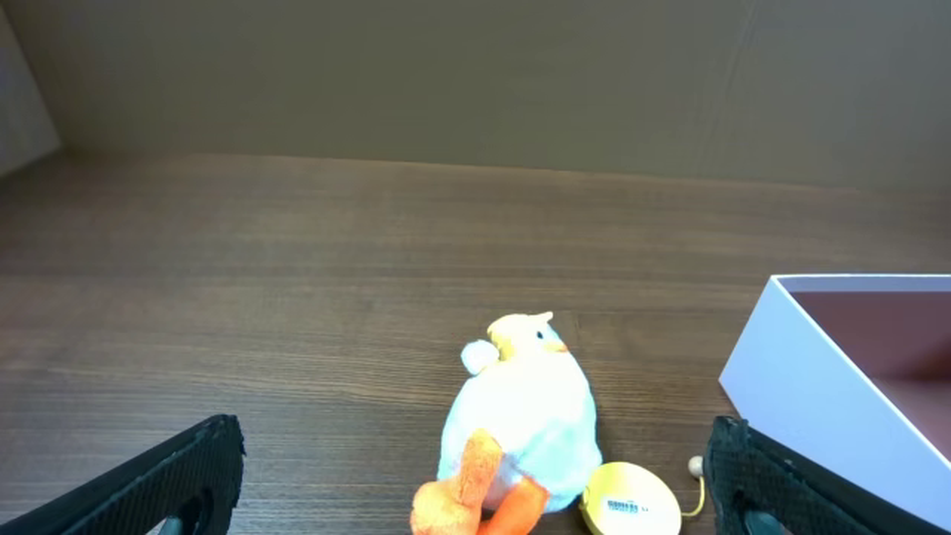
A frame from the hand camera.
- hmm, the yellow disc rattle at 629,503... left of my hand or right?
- Right.
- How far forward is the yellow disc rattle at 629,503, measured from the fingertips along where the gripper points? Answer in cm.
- About 10 centimeters along the axis.
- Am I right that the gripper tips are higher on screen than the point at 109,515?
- Yes.
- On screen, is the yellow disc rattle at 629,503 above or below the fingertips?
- In the shot, the yellow disc rattle at 629,503 is below the fingertips.
